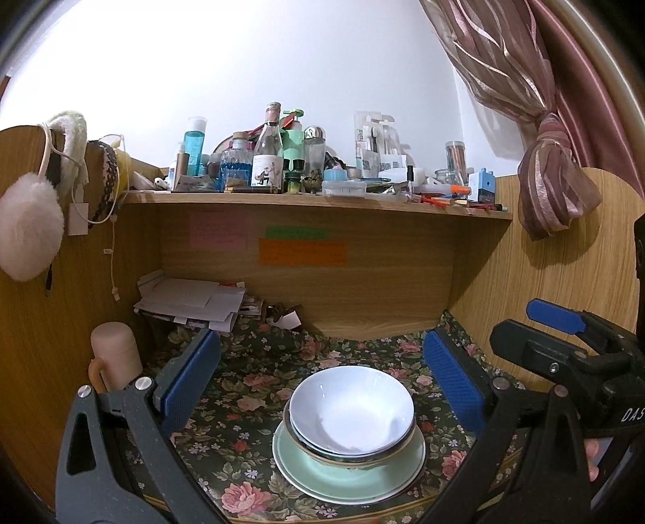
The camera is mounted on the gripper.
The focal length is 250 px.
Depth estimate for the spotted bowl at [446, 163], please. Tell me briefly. This photo doesn't show any spotted bowl.
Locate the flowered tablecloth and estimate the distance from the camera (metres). [242, 403], 0.351 m
